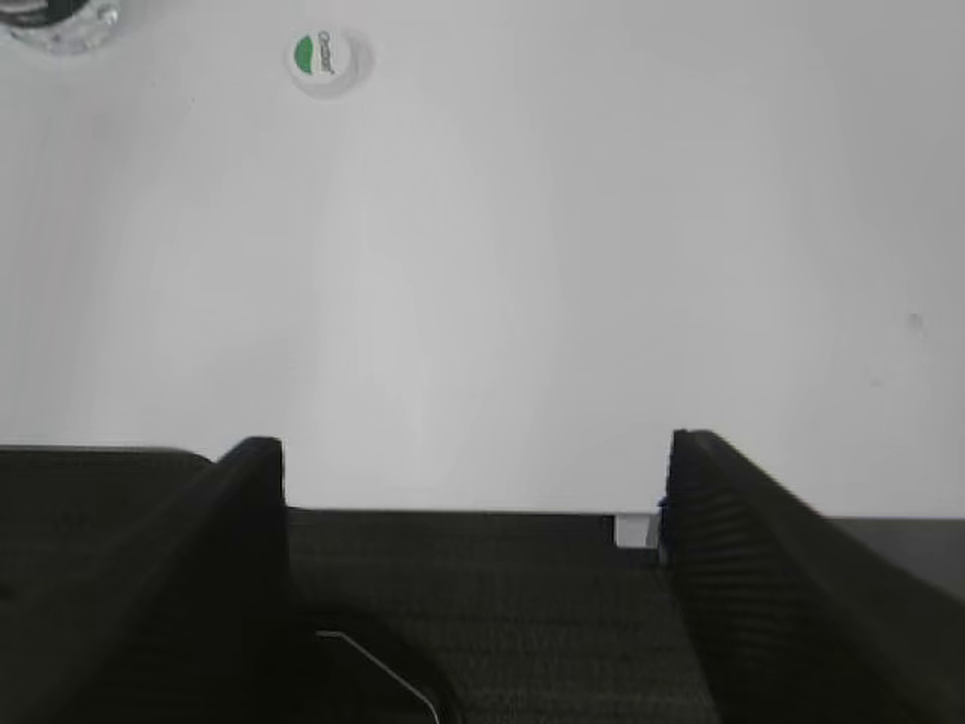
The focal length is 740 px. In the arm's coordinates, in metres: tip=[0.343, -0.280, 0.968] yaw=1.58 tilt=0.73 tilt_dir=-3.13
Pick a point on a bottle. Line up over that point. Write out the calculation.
Bottle: pixel (55, 26)
Spot straight below the gripper: (472, 553)
Gap right in the picture ≈ -0.190 m
Gap up in the picture ≈ 0.228 m
Picture right, in the arm's axes = (cos(yaw), sin(yaw)) = (cos(1.58), sin(1.58)) = (-0.009, 1.000)
Picture up, in the arm's axes = (-sin(yaw), cos(yaw)) = (-1.000, -0.009)
Move = gap right × picture right + gap up × picture up = -0.190 × (-0.009, 1.000) + 0.228 × (-1.000, -0.009) = (-0.226, -0.192) m
Goal = tip + move = (0.343, -0.280) + (-0.226, -0.192) = (0.117, -0.472) m
Length of the move = √((-0.226)² + (-0.192)²) = 0.297 m
Lined up already (within 0.02 m)? 0.297 ≥ 0.02, so no
